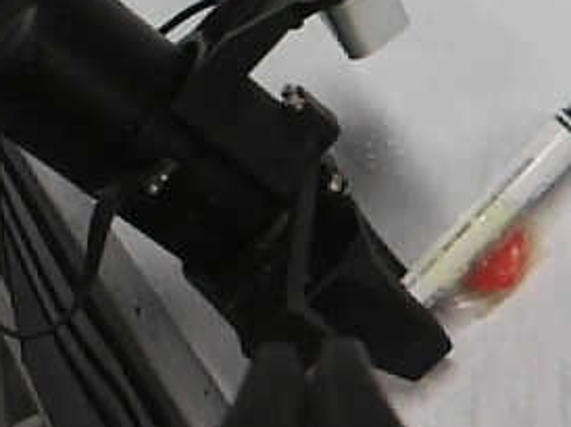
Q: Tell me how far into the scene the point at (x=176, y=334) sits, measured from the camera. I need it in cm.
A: 46.8
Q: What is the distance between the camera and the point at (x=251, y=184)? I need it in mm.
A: 316
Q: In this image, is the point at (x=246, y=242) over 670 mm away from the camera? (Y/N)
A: N
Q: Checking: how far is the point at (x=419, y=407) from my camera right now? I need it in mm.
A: 381
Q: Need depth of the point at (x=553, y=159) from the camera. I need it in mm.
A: 352
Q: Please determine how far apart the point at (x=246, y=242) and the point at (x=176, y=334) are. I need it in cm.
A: 16.2
